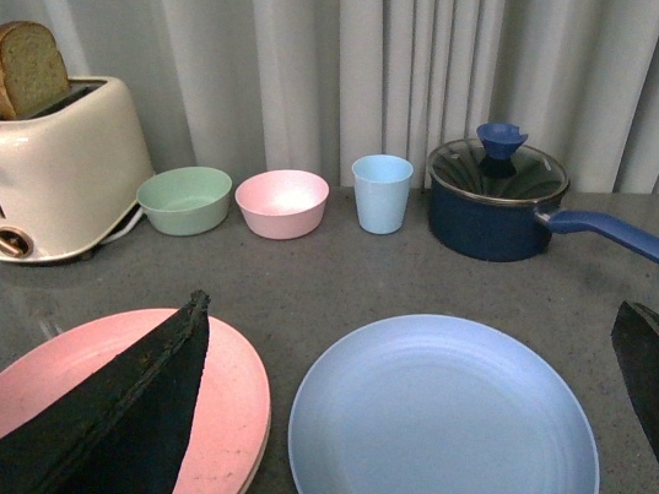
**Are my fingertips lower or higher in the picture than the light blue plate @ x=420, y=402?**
higher

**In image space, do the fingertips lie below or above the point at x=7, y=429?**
above

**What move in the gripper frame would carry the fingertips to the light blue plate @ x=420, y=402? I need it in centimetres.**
right 3.5, then down 26.9, then forward 18.8

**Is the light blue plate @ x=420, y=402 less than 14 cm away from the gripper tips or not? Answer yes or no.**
no

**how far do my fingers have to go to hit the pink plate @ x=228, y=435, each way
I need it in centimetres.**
left 11.1, then down 25.7, then forward 14.9

